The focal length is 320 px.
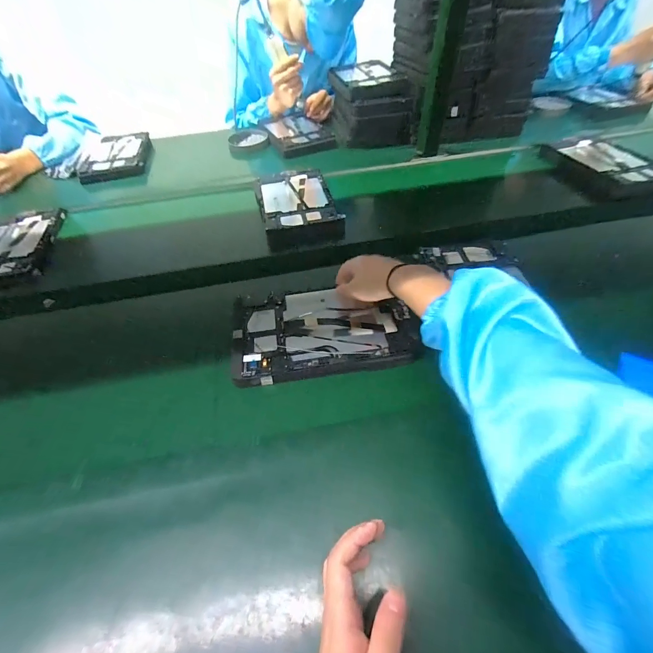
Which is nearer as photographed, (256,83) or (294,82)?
(294,82)

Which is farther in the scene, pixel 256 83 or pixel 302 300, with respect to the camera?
pixel 256 83

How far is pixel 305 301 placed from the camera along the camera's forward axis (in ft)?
1.635

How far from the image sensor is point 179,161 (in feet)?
3.479

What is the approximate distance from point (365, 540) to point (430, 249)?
0.454 meters

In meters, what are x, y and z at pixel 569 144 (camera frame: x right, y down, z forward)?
(0.600, -0.450, 0.835)

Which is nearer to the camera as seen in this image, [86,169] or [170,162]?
[86,169]

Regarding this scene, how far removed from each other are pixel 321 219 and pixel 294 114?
21.95 inches

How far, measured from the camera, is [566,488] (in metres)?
0.178

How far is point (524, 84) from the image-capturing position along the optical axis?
83.8 centimetres

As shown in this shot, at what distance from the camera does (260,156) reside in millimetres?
956

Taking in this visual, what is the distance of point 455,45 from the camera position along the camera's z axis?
748mm

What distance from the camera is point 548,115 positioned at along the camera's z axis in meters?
1.002

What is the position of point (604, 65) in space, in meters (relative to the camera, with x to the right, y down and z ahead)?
(0.770, -0.722, 0.946)

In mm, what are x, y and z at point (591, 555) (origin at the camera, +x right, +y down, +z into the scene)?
(145, 126, 176)

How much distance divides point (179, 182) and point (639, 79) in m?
1.431

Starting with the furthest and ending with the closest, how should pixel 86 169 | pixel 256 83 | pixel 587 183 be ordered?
pixel 256 83 > pixel 86 169 > pixel 587 183

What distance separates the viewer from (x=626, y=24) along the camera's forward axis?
1113mm

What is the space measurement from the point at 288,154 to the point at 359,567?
0.890 metres

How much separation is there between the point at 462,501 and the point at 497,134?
0.953 metres

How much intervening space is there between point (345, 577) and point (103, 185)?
1.001 metres

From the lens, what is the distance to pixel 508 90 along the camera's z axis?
33.19 inches

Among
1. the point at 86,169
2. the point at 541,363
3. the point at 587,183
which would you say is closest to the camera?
the point at 541,363
